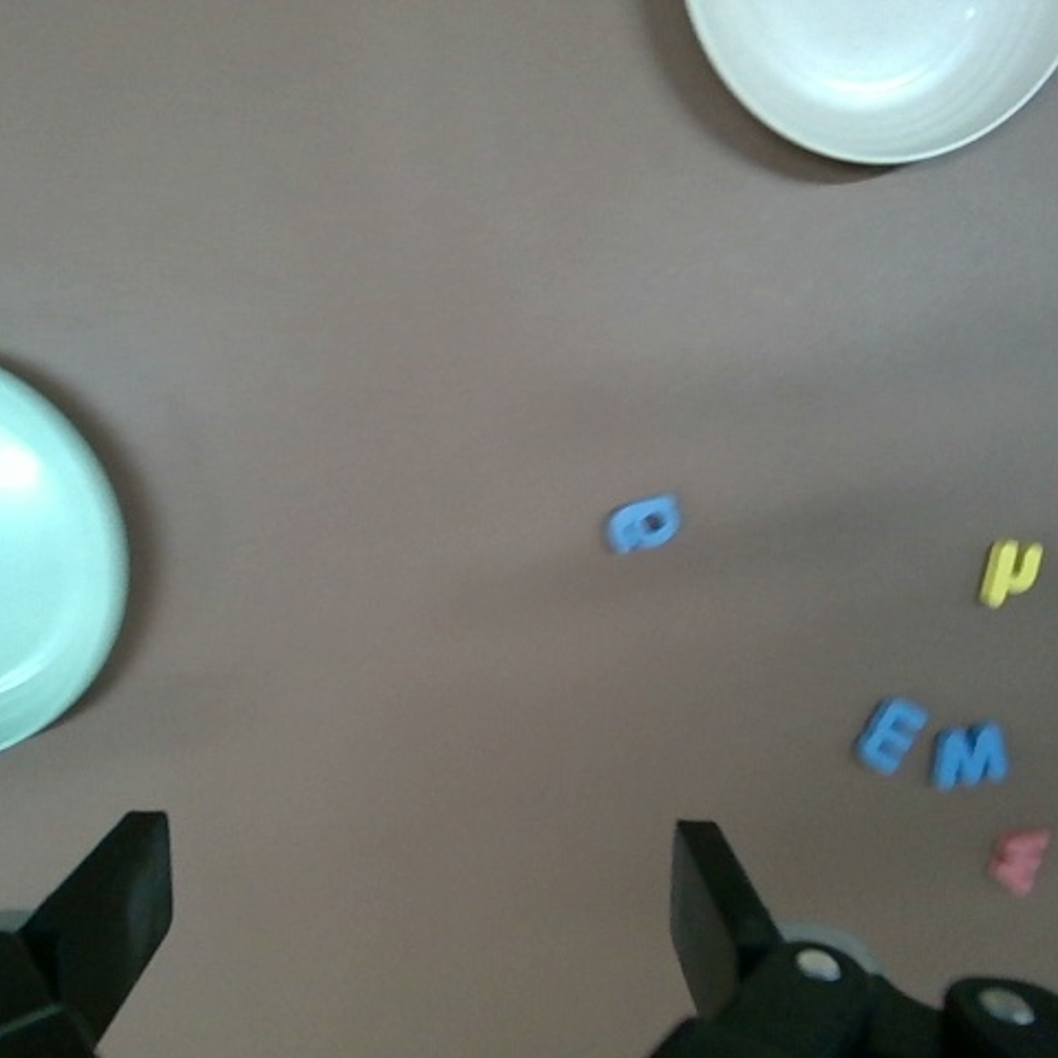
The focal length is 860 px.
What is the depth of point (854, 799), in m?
0.47
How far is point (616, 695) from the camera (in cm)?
45.3
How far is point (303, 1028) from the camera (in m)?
0.47
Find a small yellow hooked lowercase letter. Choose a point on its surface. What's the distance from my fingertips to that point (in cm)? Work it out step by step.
Where the fingertips would meet: at (422, 861), depth ≈ 16.4 cm
Small yellow hooked lowercase letter: at (1010, 571), depth ≈ 45.7 cm
Ahead = object depth - fingertip depth = 45.7 - 16.4 = 29.3 cm
Right of the fingertips ≈ 29.9 cm
Down from the fingertips ≈ -4.4 cm
Total distance = √(ahead² + right² + down²) = √(29.3² + 29.9² + (-4.4)²) = 42.1 cm
